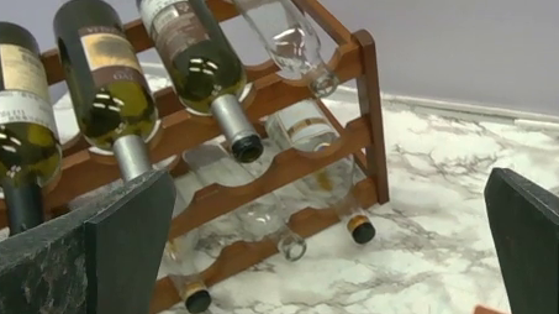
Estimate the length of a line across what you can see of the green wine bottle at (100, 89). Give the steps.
Physical size ≈ 7.1 cm
Edge pixels: (71, 101), (142, 73)
Size in pixels = √((142 - 71)² + (101 - 73)²) = 76 px
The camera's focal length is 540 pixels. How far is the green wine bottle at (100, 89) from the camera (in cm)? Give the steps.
Depth = focal length × physical size / size in pixels = 540 × 7.1 / 76 = 50.4 cm
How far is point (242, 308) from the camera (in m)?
0.642
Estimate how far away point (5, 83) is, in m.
0.512
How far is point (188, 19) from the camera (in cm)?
56.1
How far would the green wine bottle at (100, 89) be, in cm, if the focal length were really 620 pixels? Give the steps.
Depth = focal length × physical size / size in pixels = 620 × 7.1 / 76 = 57.9 cm
